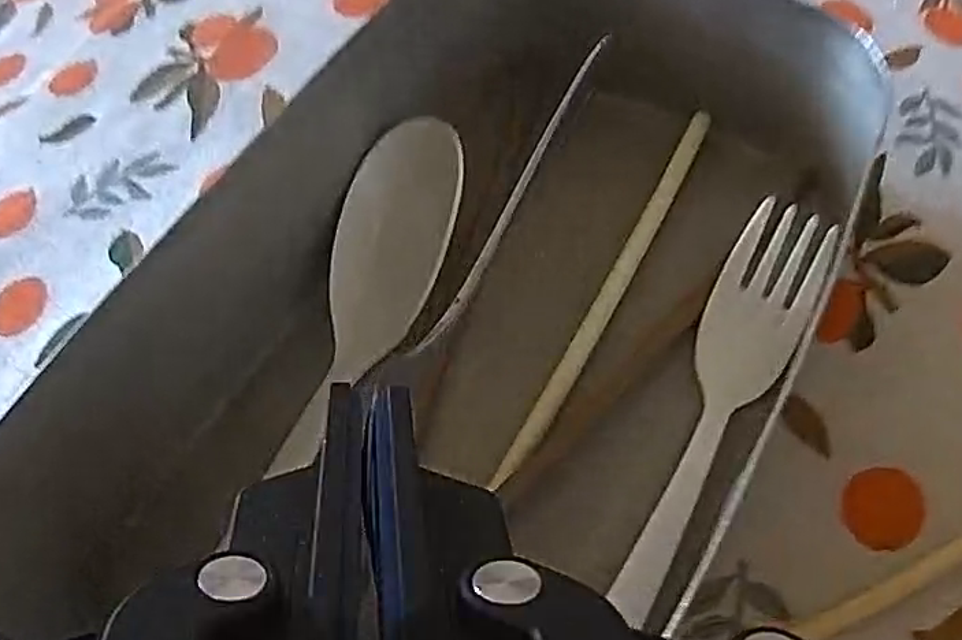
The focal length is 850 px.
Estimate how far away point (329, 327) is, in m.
0.213
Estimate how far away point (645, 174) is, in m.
0.224
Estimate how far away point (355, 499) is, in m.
0.097
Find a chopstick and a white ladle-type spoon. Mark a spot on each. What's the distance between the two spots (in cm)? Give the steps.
Chopstick: pixel (846, 620), depth: about 13.9 cm
White ladle-type spoon: pixel (405, 193), depth: about 21.1 cm
Offset across the image: about 12.7 cm
Depth offset = 21.1 - 13.9 = 7.2 cm
Straight-line distance = sqrt(offset across the image^2 + depth offset^2) = sqrt(12.7^2 + 7.2^2) = 14.6 cm
